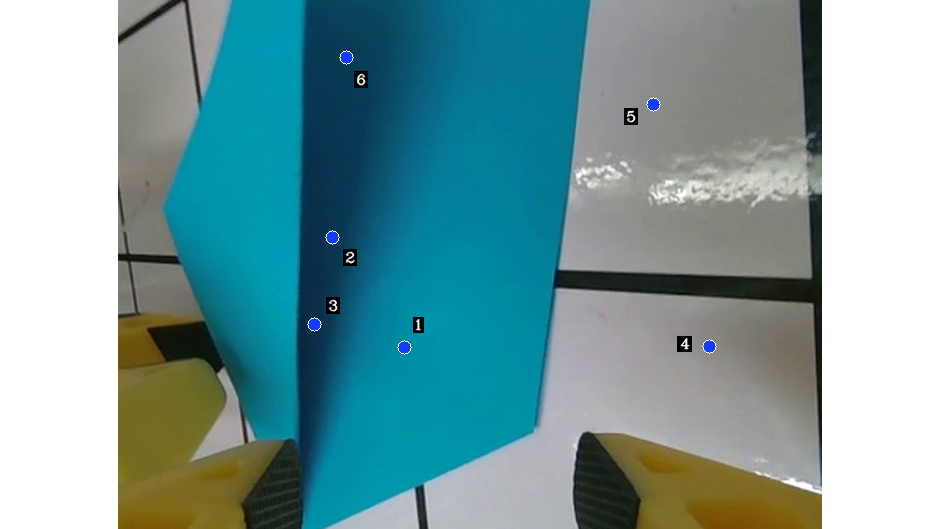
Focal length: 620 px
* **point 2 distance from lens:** 17.4cm.
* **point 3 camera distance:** 18.6cm.
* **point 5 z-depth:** 11.2cm.
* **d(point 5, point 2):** 9.8cm.
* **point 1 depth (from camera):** 16.4cm.
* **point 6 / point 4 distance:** 11.2cm.
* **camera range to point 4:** 11.3cm.
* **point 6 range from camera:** 15.9cm.
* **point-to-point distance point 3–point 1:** 3.7cm.
